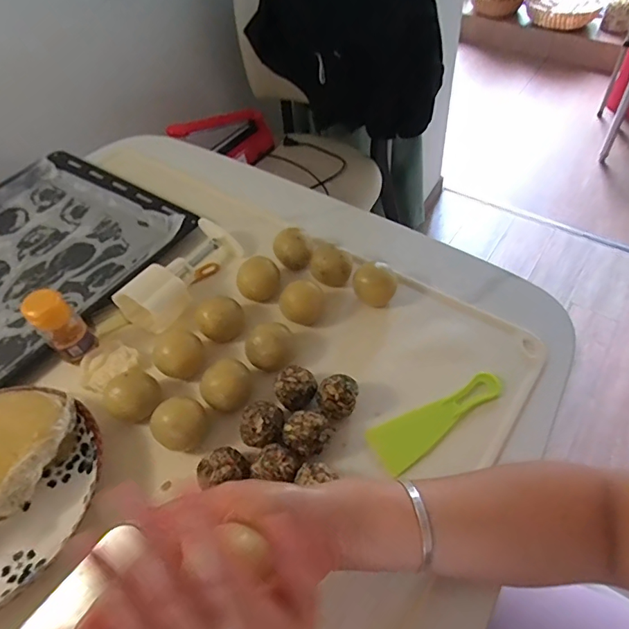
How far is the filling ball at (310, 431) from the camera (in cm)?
42.3
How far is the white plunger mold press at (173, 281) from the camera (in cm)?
54.1
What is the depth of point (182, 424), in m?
0.414
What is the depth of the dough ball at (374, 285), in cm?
53.7
